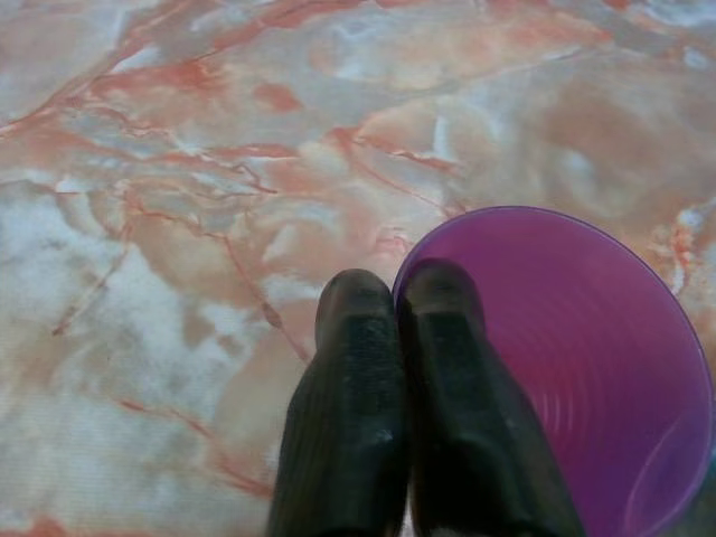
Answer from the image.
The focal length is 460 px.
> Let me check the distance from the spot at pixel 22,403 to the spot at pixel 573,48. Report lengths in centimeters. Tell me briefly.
Approximately 35.0 cm.
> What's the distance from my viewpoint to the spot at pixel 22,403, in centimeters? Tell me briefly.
16.2 cm.
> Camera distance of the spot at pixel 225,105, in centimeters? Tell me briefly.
24.2 cm or so.
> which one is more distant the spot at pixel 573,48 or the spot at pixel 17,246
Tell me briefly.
The spot at pixel 573,48, it's more distant.
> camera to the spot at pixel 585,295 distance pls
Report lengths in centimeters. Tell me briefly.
11.9 cm.
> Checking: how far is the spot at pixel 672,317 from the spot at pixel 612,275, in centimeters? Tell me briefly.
About 1.6 cm.
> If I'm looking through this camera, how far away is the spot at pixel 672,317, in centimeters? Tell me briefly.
It's roughly 10.4 cm from the lens.
